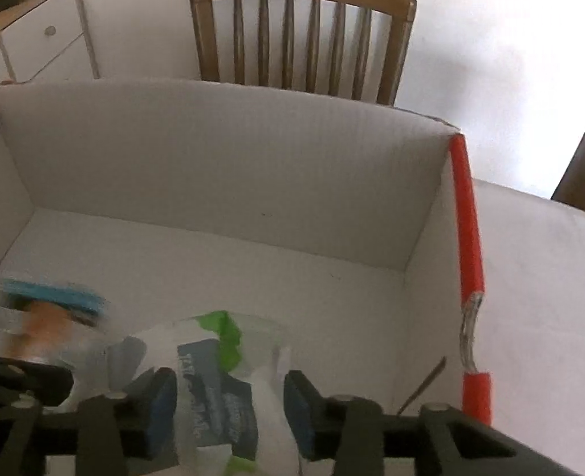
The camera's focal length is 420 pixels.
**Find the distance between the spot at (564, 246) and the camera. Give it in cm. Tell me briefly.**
I'd say 30.0 centimeters.

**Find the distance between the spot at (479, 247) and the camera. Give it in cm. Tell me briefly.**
I'd say 14.4 centimeters.

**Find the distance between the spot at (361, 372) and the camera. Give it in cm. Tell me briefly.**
I'd say 21.9 centimeters.

